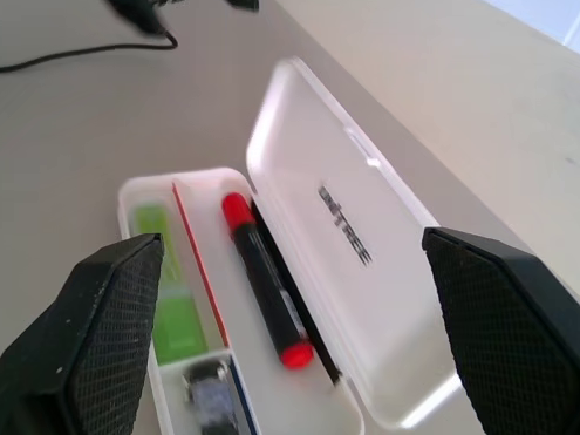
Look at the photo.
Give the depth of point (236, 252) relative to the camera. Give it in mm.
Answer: It's about 298 mm away.
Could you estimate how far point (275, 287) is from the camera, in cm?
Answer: It's 27 cm away.
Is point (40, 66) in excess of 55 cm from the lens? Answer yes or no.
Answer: No
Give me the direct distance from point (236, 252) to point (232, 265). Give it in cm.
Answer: My estimate is 1 cm.
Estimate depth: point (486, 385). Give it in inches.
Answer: Approximately 3 in.
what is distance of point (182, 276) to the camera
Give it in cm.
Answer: It's roughly 27 cm from the lens.
